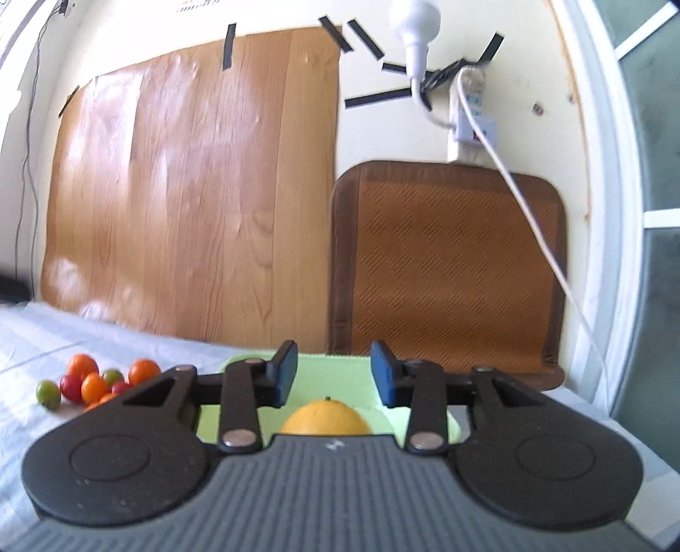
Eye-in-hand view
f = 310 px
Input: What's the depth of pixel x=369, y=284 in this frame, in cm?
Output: 44.9 cm
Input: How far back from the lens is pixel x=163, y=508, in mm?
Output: 34 mm
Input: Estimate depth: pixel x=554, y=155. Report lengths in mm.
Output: 409 mm
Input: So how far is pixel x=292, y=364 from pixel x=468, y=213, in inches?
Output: 15.0 in
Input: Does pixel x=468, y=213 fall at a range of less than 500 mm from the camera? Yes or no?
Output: yes
